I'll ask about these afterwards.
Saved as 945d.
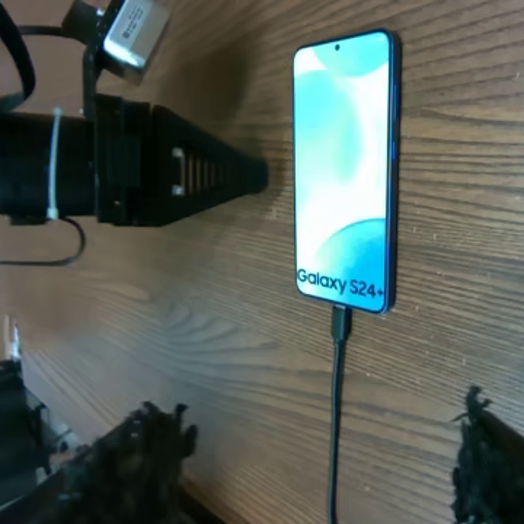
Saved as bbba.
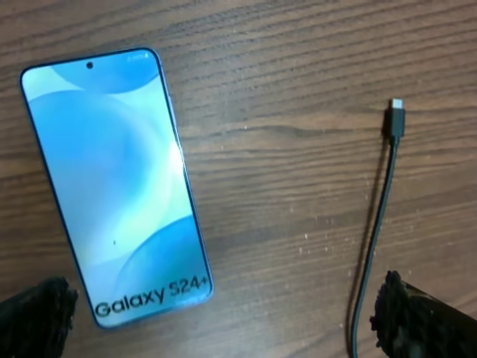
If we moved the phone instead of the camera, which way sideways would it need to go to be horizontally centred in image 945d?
left
